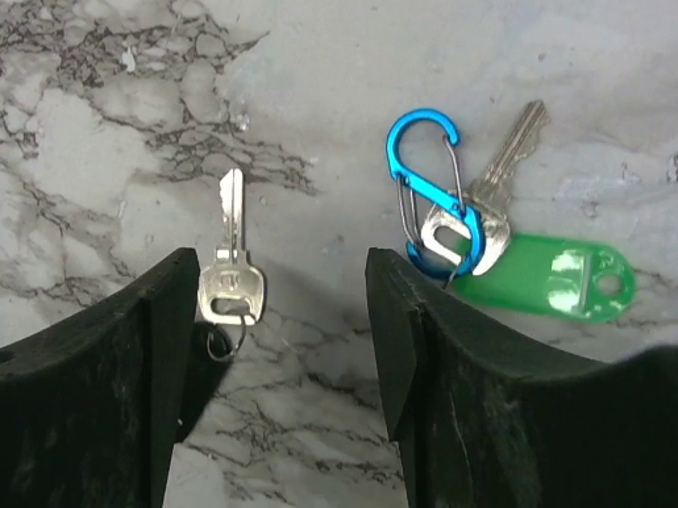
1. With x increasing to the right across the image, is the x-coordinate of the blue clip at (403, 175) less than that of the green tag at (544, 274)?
Yes.
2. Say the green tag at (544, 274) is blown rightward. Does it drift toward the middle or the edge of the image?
The edge.
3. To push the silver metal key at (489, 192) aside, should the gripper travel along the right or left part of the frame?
Right.
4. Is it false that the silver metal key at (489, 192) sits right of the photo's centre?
No.
